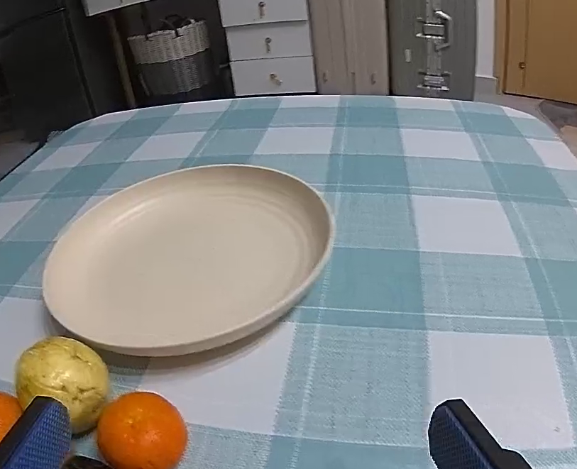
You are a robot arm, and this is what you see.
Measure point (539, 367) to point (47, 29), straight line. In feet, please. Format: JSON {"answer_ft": 7.4}
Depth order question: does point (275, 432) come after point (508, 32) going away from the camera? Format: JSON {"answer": false}
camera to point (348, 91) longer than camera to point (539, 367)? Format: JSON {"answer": true}
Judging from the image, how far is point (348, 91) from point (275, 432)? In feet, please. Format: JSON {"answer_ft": 5.7}
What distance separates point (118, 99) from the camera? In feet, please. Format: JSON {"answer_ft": 6.9}
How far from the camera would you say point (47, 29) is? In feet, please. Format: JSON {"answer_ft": 5.6}
